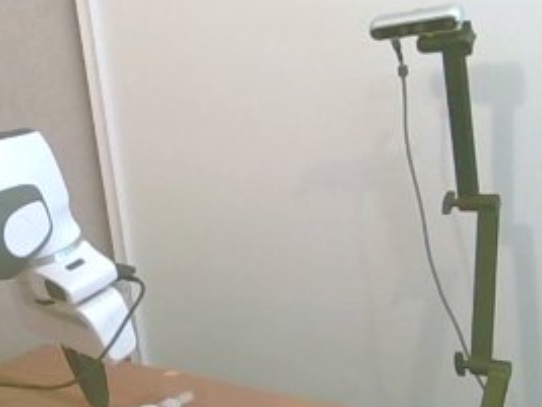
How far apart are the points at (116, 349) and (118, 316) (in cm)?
3.4
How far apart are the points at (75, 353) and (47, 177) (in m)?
0.218
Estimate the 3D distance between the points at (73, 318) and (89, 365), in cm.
7.5
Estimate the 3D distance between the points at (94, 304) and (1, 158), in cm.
17.5
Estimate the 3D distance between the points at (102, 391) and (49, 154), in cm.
29.2
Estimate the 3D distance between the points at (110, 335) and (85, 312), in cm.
3.6
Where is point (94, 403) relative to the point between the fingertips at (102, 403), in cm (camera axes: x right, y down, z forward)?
-0.9, -0.2, -1.0
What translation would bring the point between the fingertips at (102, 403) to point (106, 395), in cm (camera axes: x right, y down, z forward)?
0.6, -1.1, -1.0
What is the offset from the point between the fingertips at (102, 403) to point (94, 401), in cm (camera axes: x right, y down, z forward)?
-0.9, -0.5, -1.3
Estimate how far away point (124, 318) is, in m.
0.846
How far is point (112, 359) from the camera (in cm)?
84.6
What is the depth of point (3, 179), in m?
0.785
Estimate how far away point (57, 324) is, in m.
0.914
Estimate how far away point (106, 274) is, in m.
0.838
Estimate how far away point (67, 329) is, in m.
0.897
